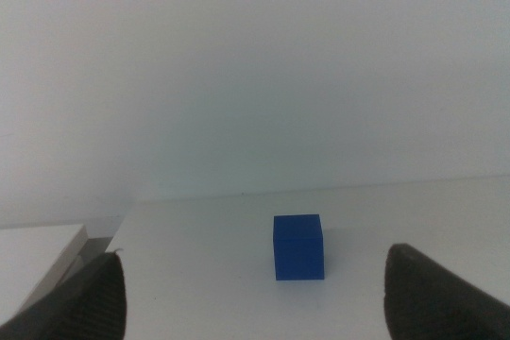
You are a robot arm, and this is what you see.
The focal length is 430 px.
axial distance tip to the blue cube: 0.287 meters
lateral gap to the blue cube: 0.056 meters to the right
